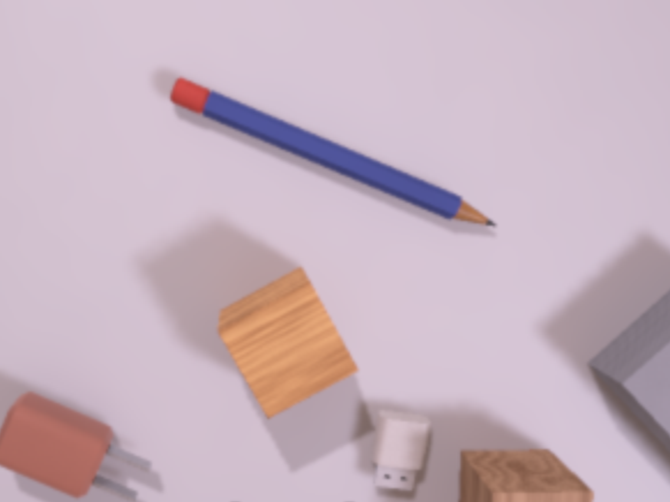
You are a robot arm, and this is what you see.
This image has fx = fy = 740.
What's the as-the-crow-flies distance from the cube at (284,341) to the spot at (636,242)? Answer: Best guess: 13.4cm.
Is the plug at (399,447) less than 18cm out from the lens? Answer: no
How far into the scene is the spot at (634,332), counting from the camera? Answer: 27.7cm or so.
Could you estimate how far the cube at (284,341) is from the camera? Answer: It's about 23.4cm away.
